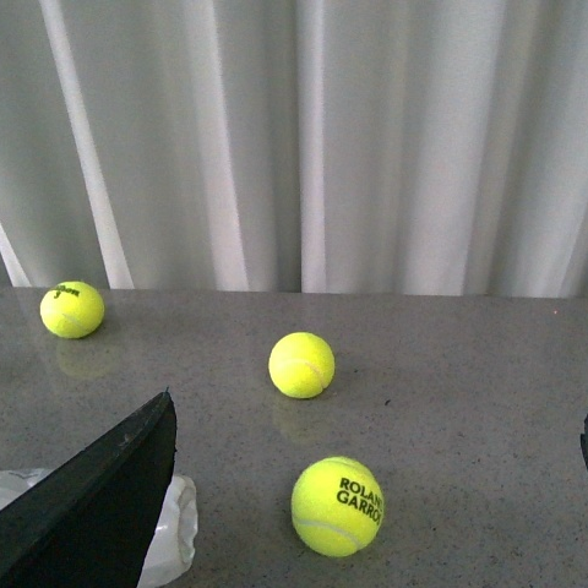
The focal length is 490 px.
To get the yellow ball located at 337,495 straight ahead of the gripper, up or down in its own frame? down
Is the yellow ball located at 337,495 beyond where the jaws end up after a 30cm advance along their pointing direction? no
